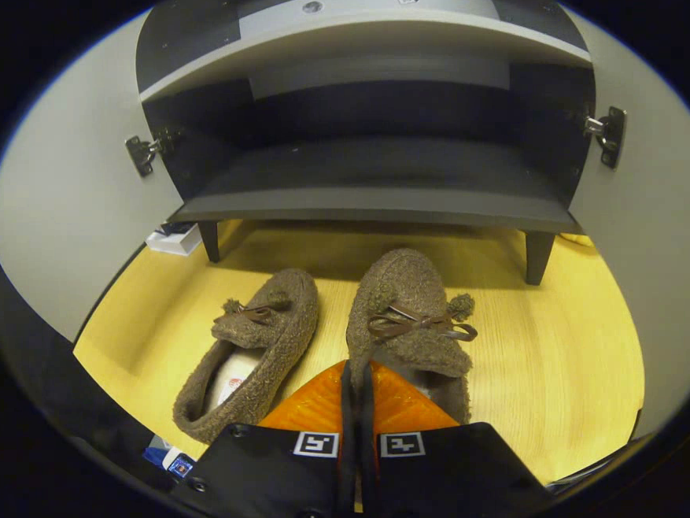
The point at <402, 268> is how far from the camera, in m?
0.191 meters, roughly.
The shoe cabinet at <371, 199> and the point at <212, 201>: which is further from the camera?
It would be the point at <212, 201>.
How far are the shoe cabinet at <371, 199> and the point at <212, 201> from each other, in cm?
It comes to 20.3 centimeters.
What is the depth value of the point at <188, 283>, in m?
The camera is 0.351 meters from the point at <188, 283>.
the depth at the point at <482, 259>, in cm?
Maybe 31.0 centimeters.
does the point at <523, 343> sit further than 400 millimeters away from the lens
no
